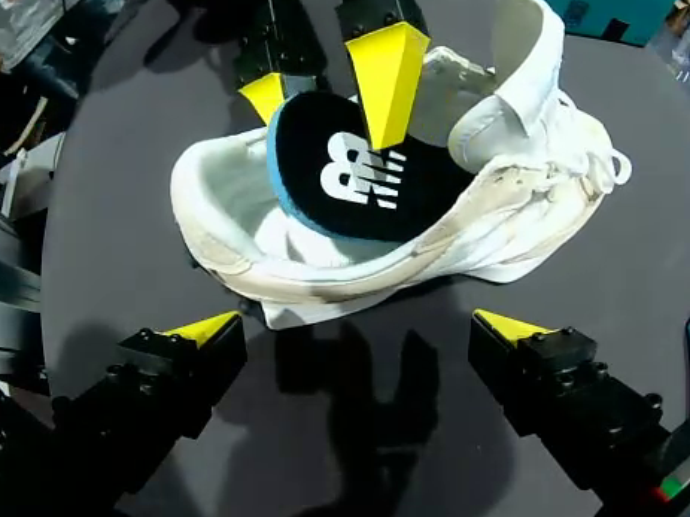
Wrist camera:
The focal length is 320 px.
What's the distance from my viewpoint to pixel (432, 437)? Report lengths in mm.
177 mm
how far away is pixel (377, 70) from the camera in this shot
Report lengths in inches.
3 in
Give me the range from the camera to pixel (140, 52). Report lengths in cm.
27 cm
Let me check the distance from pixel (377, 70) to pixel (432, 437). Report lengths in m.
0.20 m
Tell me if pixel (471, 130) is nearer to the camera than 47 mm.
No
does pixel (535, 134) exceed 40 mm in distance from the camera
Yes
